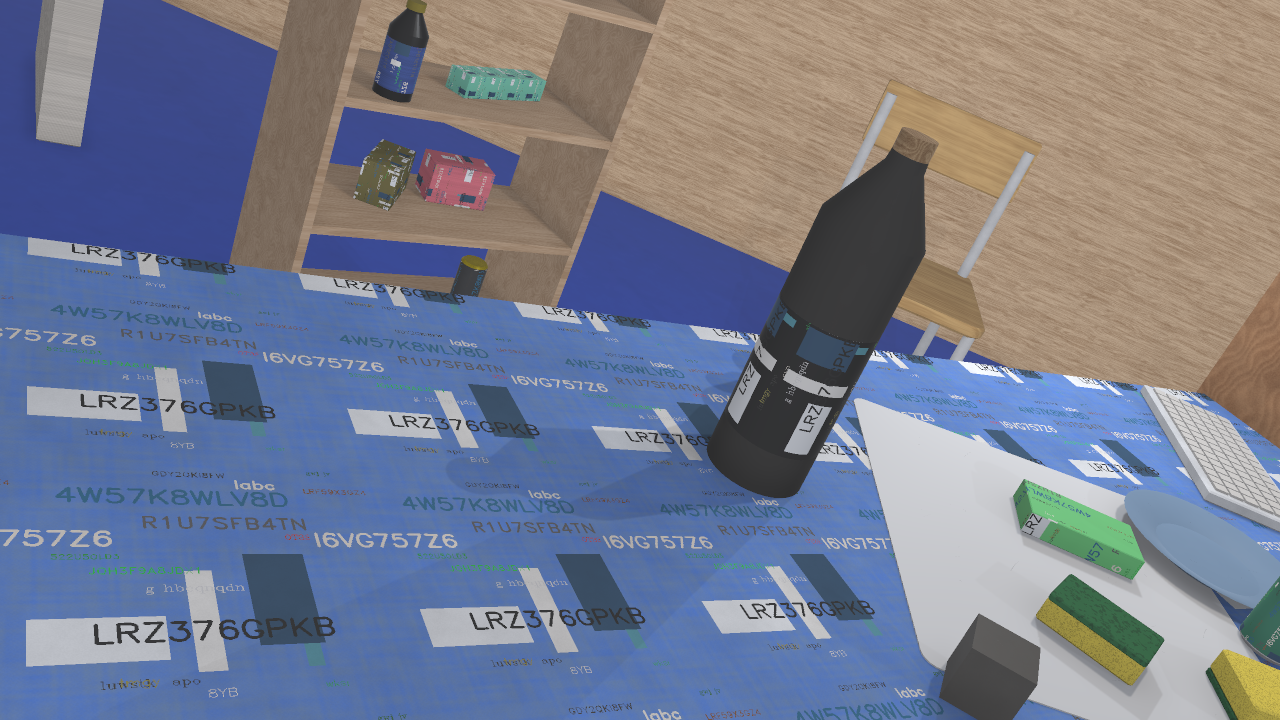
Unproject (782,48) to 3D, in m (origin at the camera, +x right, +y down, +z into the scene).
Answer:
(0.469, -1.026, 3.663)

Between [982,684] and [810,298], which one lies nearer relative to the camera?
[982,684]

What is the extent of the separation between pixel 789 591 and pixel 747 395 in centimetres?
16.9

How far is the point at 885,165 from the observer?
2.736ft

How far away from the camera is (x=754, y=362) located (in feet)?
2.967

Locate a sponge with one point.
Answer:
[1100, 629]

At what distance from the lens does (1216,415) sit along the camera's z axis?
1.547m

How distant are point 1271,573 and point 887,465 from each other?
0.442 m

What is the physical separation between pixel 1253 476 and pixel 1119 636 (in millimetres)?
630

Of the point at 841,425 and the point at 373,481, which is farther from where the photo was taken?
the point at 841,425

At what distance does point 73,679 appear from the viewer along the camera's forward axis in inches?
20.88

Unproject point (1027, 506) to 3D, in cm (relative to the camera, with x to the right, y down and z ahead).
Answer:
(36.6, 13.8, 105.1)

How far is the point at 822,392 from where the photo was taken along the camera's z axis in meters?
0.880

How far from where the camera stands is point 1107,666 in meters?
0.882

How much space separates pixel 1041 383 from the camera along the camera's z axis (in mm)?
1438

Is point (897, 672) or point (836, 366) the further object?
point (836, 366)

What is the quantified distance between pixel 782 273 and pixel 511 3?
51.55 inches

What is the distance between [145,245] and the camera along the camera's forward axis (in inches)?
97.04

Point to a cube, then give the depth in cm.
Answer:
(990, 672), 75.1 cm
